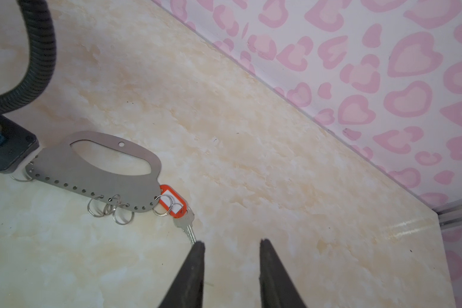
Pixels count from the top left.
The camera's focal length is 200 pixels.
### From the wrist camera view, is the orange tag at 177,199 on the gripper's left side?
yes

### the depth at the orange tag at 177,199?
around 10.3 inches

